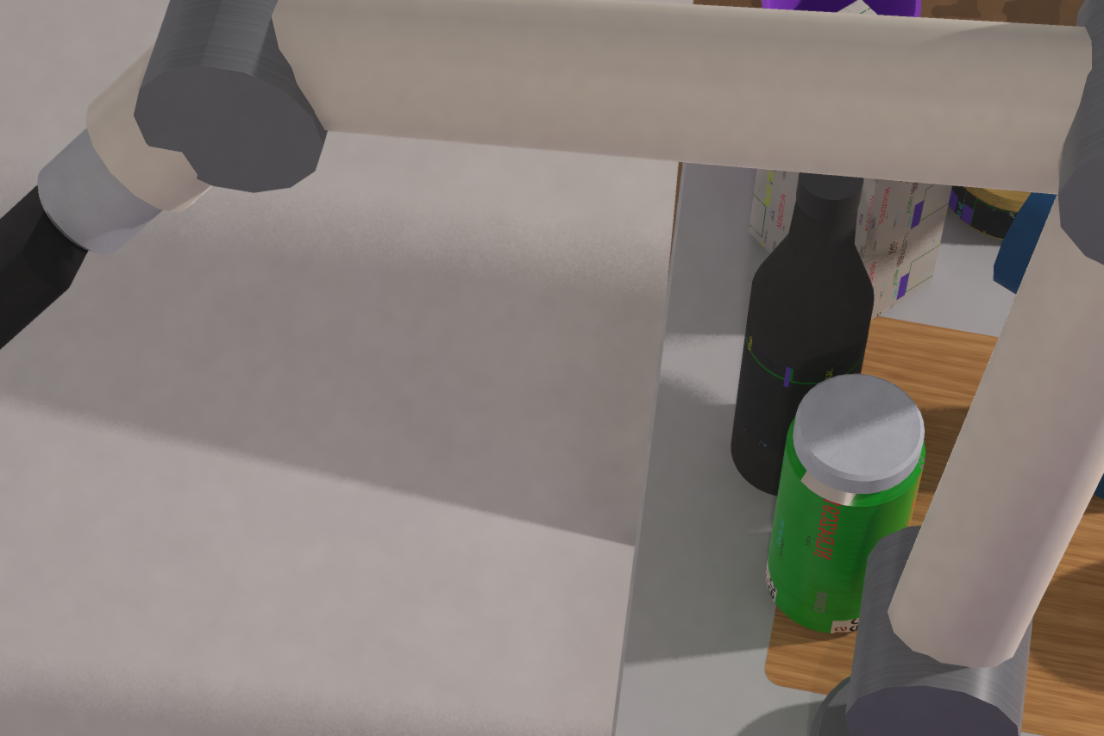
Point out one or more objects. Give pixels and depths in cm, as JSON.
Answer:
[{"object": "jar", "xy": [841, 495], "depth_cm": 139.7}]

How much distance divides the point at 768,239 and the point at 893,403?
0.799 ft

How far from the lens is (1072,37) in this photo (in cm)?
103.1

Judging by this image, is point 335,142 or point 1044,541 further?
point 335,142

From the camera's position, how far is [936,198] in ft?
5.107

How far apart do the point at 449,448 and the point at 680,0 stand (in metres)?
0.571

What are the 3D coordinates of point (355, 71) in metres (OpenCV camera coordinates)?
(-0.076, -0.115, 1.159)

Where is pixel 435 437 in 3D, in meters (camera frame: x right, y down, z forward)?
(-0.102, 0.061, 2.626)

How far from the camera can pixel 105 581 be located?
8.316ft

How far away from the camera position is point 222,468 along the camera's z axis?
2.602 meters

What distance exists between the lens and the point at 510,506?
258.7 centimetres

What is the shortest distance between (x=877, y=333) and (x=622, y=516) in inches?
39.08

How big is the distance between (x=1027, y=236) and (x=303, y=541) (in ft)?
4.483

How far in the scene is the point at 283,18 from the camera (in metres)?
1.178

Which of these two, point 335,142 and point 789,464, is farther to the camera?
point 335,142

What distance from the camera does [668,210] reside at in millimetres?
2776

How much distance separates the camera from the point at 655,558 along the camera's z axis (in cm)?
152.4

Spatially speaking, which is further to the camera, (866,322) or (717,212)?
(717,212)
